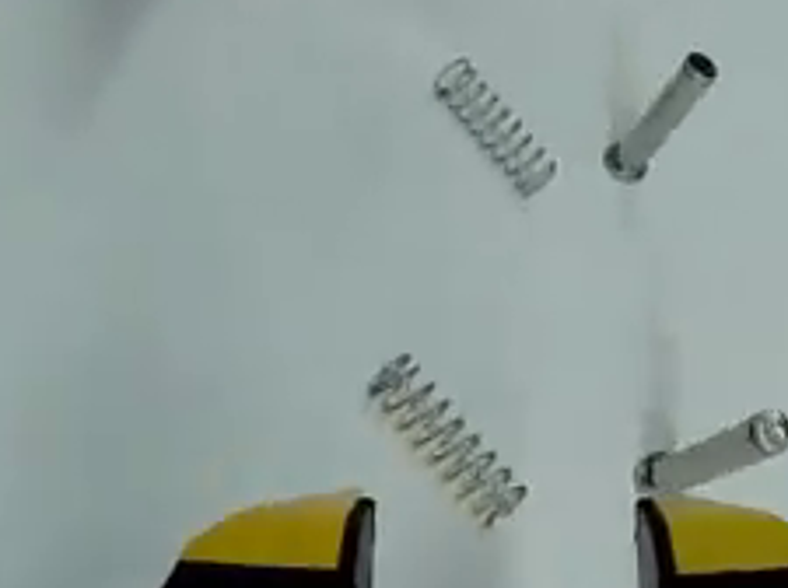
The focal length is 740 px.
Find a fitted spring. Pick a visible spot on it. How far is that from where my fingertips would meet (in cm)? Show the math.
Where the fingertips would meet: at (500, 549), depth ~ 12.5 cm
Fitted spring: at (422, 414), depth ~ 20.0 cm
Forward = object depth - fingertip depth = 20.0 - 12.5 = 7.5 cm
Right of the fingertips ~ -2.0 cm
Down from the fingertips ~ -0.5 cm
Straight-line distance = sqrt(forward**2 + right**2 + down**2) = sqrt(7.5**2 + (-2.0)**2 + (-0.5)**2) = 7.8 cm
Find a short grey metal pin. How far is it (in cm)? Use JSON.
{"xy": [632, 155], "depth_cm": 26.5}
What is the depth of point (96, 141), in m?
0.210
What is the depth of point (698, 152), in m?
0.297
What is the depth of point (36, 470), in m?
0.155
